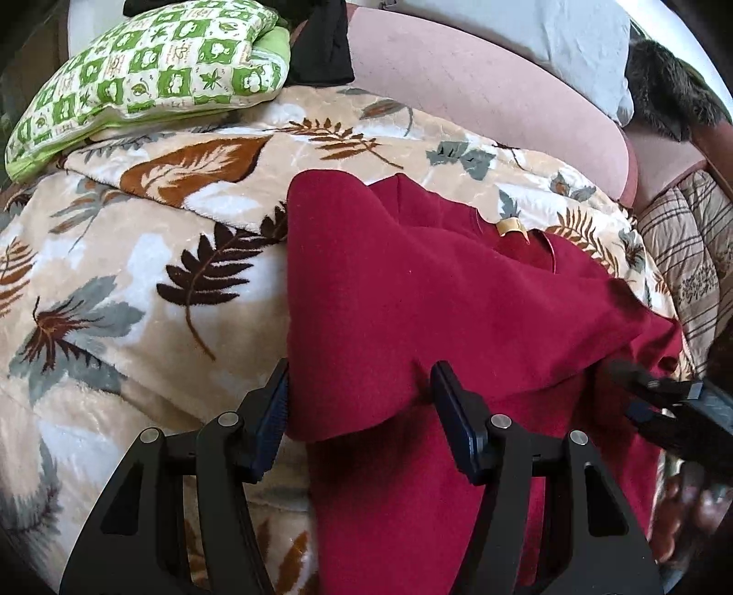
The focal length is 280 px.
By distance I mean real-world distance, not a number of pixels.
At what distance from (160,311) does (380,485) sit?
0.545 feet

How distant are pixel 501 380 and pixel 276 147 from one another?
0.922ft

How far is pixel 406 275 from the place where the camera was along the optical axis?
14.4cm

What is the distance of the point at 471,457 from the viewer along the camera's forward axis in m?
0.07

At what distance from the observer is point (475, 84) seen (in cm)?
31.2

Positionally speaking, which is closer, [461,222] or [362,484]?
[362,484]

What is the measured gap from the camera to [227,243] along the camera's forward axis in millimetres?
193

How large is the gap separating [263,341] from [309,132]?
0.28 meters

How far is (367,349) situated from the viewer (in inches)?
4.57

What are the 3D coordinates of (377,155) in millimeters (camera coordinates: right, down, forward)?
(16, -150, 265)

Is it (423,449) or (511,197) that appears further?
(511,197)

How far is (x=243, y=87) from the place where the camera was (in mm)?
223

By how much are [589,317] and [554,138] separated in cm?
36.1

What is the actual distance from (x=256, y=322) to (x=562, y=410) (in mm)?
211

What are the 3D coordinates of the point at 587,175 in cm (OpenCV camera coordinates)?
(43.0, -23.9, 37.2)

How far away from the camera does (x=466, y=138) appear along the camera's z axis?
35.4 centimetres

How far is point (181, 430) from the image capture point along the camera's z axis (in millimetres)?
116

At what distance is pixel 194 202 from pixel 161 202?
0.04m

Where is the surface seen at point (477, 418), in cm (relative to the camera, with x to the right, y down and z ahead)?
(3.6, 3.7, 7.8)

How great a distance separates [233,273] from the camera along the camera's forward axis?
18.1 cm

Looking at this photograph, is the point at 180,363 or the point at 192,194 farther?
the point at 192,194

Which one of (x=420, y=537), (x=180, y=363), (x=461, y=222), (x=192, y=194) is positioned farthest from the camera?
(x=461, y=222)

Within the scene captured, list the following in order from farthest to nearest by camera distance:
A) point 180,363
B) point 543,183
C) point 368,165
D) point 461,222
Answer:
1. point 543,183
2. point 368,165
3. point 461,222
4. point 180,363
